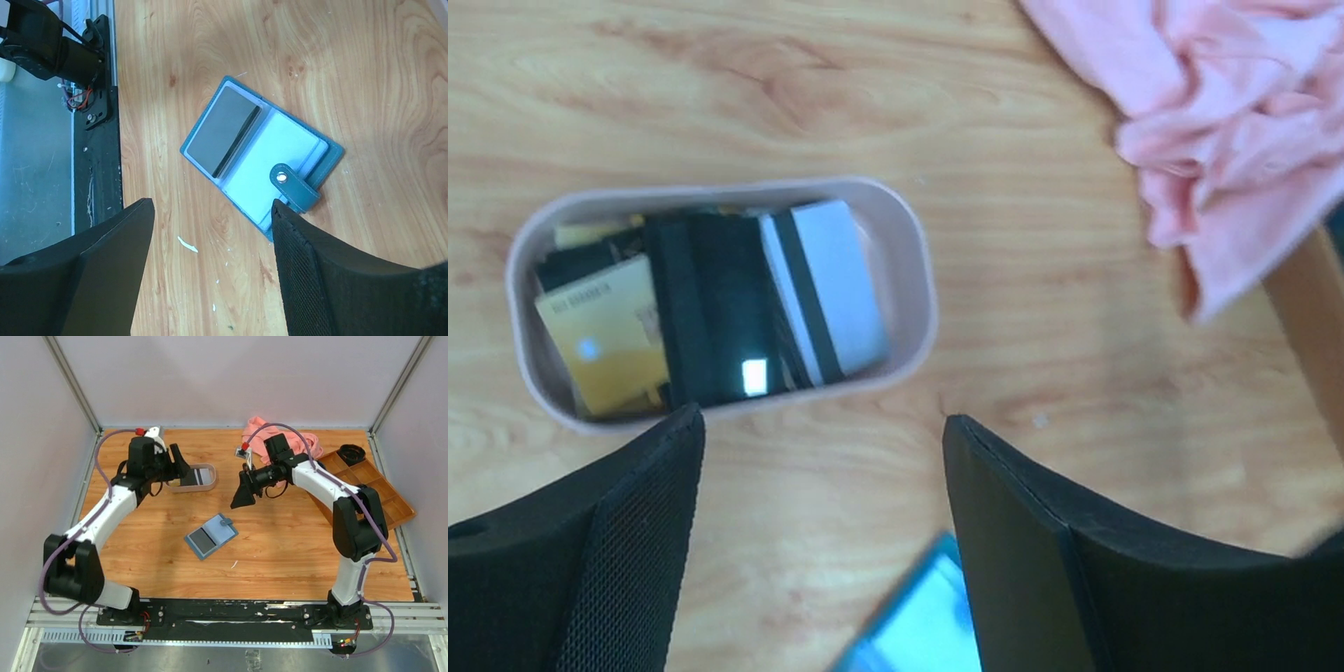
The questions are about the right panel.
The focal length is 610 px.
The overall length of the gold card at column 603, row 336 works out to 6.3 cm.
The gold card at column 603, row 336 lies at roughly 26.4 cm from the camera.
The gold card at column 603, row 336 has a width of 4.2 cm.
